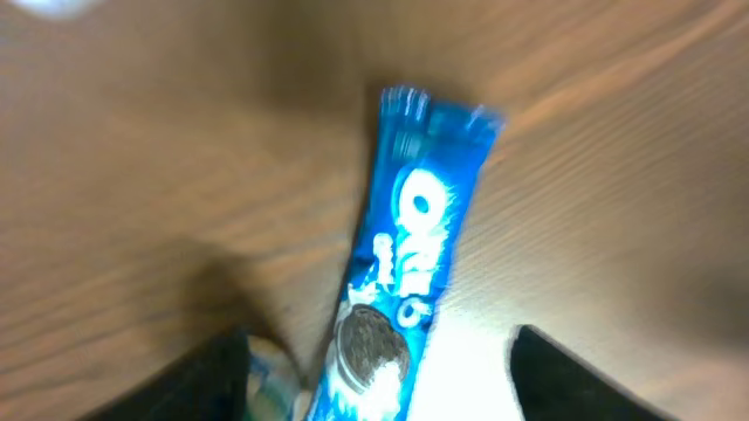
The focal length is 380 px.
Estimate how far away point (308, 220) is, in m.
0.22
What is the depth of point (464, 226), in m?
0.22
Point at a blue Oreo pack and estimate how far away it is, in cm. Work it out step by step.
Position in the image: (438, 135)
Endpoints: (353, 252), (448, 274)
Span in the image = sqrt((448 - 353)^2 + (274 - 252)^2) = 98 px
Real span ≈ 5.2 cm
Depth = focal length * real span / span in the image = 380 * 5.2 / 98 = 20.2 cm
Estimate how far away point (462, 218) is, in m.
0.20
